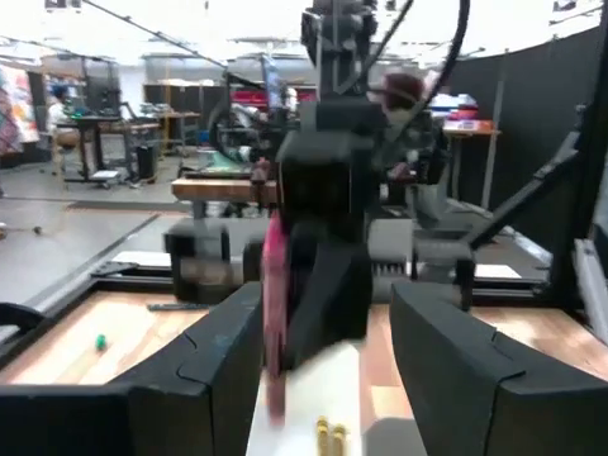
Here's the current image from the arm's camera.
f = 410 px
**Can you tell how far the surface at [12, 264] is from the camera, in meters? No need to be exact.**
3.0 meters from the camera.

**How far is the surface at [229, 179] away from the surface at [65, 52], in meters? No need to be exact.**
4.7 meters or so.

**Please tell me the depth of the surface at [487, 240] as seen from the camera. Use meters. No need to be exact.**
I'd estimate 0.6 meters.

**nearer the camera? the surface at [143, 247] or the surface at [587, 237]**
The surface at [587, 237], it seems.

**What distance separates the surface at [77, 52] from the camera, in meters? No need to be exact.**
About 5.1 meters.

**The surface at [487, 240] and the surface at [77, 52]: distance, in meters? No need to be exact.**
Roughly 5.9 meters.

